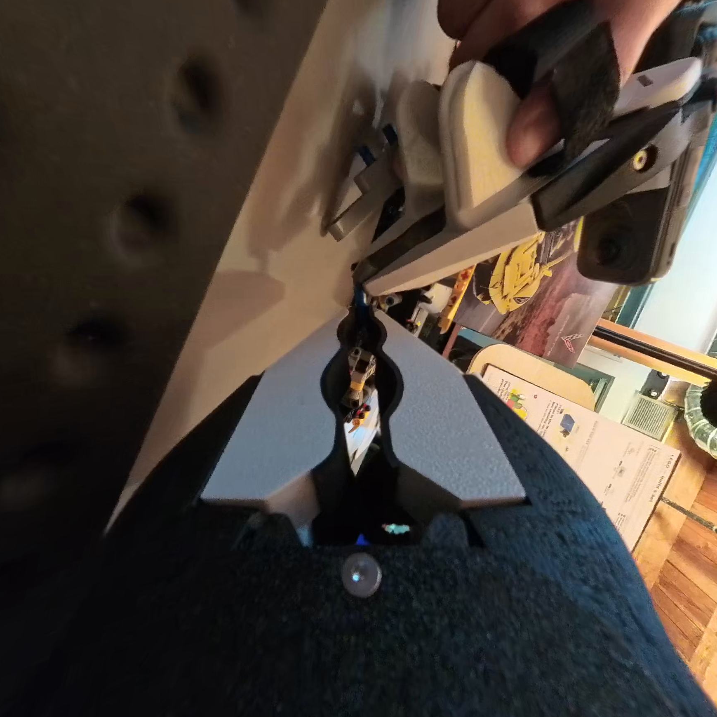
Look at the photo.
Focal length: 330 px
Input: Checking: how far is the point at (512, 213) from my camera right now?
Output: The point at (512, 213) sits about 10.9 cm away.
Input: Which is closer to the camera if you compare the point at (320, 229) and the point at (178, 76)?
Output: The point at (178, 76), it seems.
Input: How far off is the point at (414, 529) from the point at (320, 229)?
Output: They're about 44.6 cm apart.
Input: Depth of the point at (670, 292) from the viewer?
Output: 331.2 cm, roughly.
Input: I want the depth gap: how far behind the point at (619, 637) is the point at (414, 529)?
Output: By about 42.2 cm.
